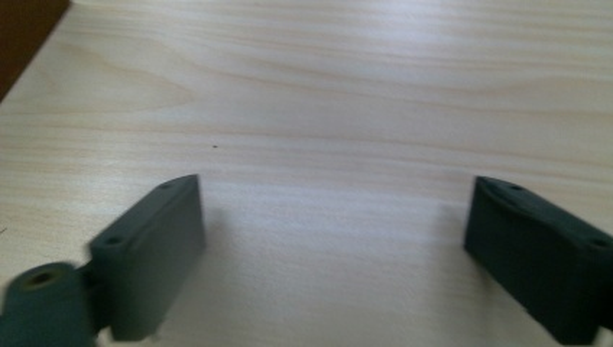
**Question:** How far is point (273, 55) from where the picture was taken?
1. 20.9 cm
2. 13.5 cm
**Answer:** 2.

**Question:** Point (539, 310) is how far from the camera?
1. 13.8 cm
2. 62.8 cm
3. 6.5 cm
4. 29.5 cm
**Answer:** 3.

**Question:** Of point (16, 67) and point (221, 229), which has the smaller depth?
1. point (16, 67)
2. point (221, 229)
**Answer:** 2.

**Question:** I want to know how far point (539, 310) is from point (16, 67).
1. 9.7 cm
2. 19.7 cm
**Answer:** 2.

**Question:** Point (464, 213) is less than 5.6 cm from camera, true?
1. Yes
2. No
**Answer:** 2.

